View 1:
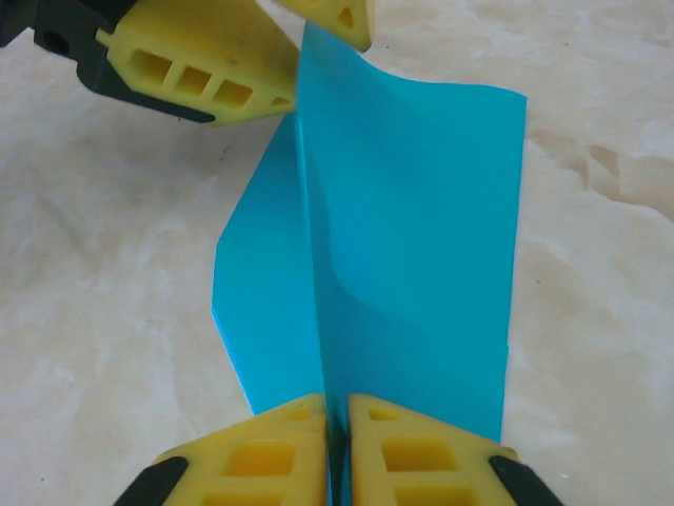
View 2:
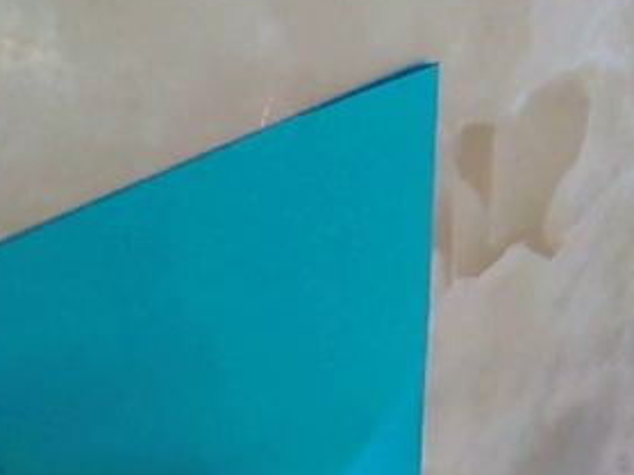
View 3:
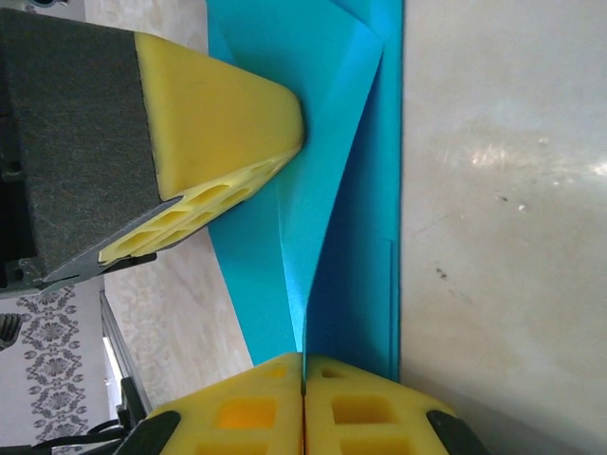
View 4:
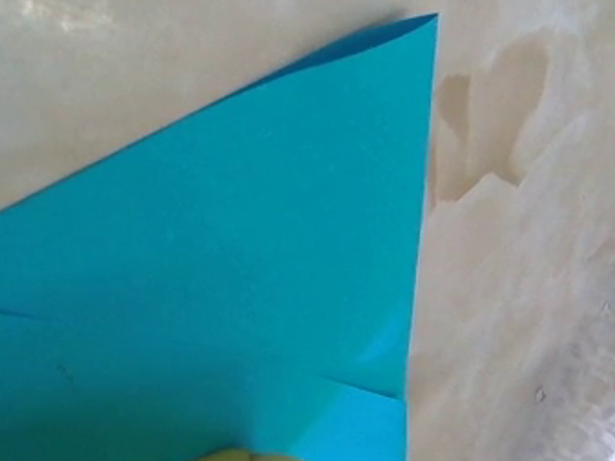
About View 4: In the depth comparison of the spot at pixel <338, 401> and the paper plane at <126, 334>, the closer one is the paper plane at <126, 334>.
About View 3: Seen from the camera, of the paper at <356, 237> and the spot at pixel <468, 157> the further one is the paper at <356, 237>.
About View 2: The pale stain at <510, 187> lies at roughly 12 centimeters from the camera.
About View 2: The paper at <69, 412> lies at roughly 6 centimeters from the camera.
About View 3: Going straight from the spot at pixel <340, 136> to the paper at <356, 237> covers 2 centimeters.
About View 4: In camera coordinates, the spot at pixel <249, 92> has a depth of 7 centimeters.
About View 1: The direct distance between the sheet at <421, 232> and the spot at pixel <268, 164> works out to 7 centimeters.
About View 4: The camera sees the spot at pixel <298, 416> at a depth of 9 centimeters.
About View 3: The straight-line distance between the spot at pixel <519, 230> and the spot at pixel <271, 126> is 6 centimeters.
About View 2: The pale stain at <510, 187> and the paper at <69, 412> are 7 centimeters apart.
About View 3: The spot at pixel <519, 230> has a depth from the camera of 6 centimeters.
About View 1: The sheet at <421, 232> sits 13 centimeters from the camera.
